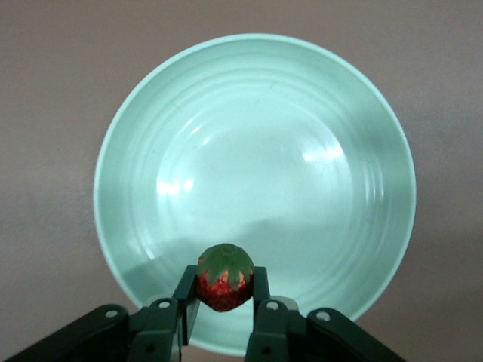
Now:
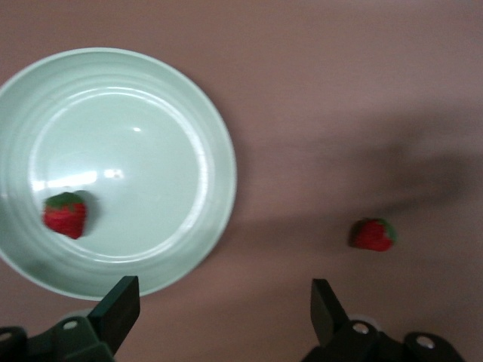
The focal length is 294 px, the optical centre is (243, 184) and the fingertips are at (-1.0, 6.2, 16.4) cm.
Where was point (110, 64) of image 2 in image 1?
[246, 56]
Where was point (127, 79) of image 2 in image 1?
[263, 74]
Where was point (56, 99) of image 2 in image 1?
[180, 106]
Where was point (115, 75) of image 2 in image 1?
[251, 69]
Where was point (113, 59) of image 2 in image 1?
[253, 49]
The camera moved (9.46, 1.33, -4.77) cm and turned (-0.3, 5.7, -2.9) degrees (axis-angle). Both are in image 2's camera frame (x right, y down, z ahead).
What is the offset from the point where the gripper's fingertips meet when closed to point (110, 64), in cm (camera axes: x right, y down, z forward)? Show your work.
In image 1: (246, 56)
Lens distortion: small
Corrected for the turn = (246, 56) rotated by (0.3, -5.7, 2.9) degrees = (223, 53)
Shift in x = 223 - 110 = 113 px
Pixels from centre = 223 - 243 = -20 px
Depth = (focal length · move right - pixels from centre · move ahead) / shift = (294 · 9.46 - (-20) · (-4.77)) / 113 = (2781.24 - 95.4) / 113 = 2685.84 / 113 = 23.8 cm
Right of the camera ≈ -10.9 cm
Down from the camera ≈ -9.8 cm
From the fingertips = (right, down, depth) - fingertips = (-10.9, -9.8, 23.8) - (-1.0, 6.2, 16.4) = (-9.9, -16.0, 7.4) cm
If I closed now, would that point be between the fingertips? no
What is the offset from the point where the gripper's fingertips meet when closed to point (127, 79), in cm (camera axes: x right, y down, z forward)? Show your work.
In image 1: (263, 74)
Lens distortion: small
Corrected for the turn = (263, 74) rotated by (0.3, -5.7, 2.9) degrees = (239, 73)
Shift in x = 239 - 127 = 112 px
Pixels from centre = 239 - 243 = -4 px
Depth = (focal length · move right - pixels from centre · move ahead) / shift = (294 · 9.46 - (-4) · (-4.77)) / 112 = (2781.24 - 19.08) / 112 = 2762.16 / 112 = 24.7 cm
Right of the camera ≈ -9.9 cm
Down from the camera ≈ -8.9 cm
From the fingertips = (right, down, depth) - fingertips = (-9.9, -8.9, 24.7) - (-1.0, 6.2, 16.4) = (-8.9, -15.1, 8.3) cm
If I closed now, would that point be between the fingertips? no
